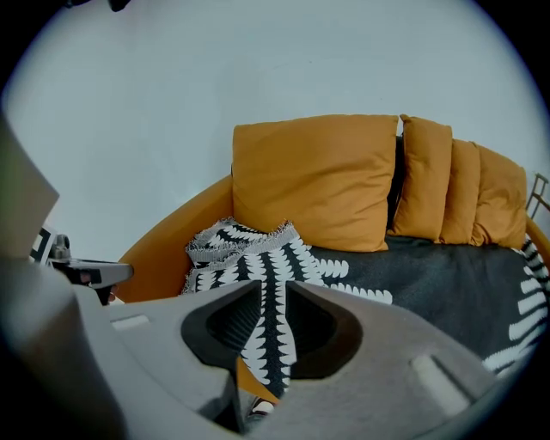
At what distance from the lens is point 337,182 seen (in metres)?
0.28

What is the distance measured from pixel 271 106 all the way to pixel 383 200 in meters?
0.49

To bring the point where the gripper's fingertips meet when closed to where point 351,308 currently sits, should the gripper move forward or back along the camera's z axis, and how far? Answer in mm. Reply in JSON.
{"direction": "back", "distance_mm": 51}

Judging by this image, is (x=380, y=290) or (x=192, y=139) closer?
(x=380, y=290)

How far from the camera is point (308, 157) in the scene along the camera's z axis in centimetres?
29.6

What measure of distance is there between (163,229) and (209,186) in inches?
21.24

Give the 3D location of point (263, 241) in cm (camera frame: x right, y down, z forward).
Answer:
(-2.9, 7.1, 37.0)

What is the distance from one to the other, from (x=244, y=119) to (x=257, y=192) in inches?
14.33

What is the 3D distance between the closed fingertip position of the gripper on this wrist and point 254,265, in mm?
197

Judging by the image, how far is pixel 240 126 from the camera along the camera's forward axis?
0.41 metres

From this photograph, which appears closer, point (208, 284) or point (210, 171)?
point (208, 284)

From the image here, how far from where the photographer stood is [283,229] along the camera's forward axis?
0.34 metres

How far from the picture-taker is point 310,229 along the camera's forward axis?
32.2 cm

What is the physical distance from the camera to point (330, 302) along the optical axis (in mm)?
65

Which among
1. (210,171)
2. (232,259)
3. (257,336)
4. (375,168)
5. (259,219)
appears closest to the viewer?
(257,336)

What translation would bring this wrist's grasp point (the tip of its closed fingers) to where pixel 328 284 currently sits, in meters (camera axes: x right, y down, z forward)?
(0.124, 0.091, 0.136)

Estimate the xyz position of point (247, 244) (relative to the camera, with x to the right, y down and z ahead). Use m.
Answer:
(-0.077, 0.081, 0.370)

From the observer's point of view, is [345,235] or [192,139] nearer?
[345,235]

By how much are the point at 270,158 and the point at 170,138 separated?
805 millimetres

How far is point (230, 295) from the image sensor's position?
0.07 metres

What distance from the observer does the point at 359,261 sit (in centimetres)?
26.5

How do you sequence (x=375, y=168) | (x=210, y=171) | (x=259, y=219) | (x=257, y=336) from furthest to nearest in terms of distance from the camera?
1. (x=210, y=171)
2. (x=259, y=219)
3. (x=375, y=168)
4. (x=257, y=336)

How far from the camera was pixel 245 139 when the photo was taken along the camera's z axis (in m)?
0.38

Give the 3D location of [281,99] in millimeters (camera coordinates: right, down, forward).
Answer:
(30, -434, 380)

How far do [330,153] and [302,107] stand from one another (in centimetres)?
26.1

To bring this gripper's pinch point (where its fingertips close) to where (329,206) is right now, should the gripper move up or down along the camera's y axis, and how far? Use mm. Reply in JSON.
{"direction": "up", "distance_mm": 77}

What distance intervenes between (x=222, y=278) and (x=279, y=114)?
22.05 inches
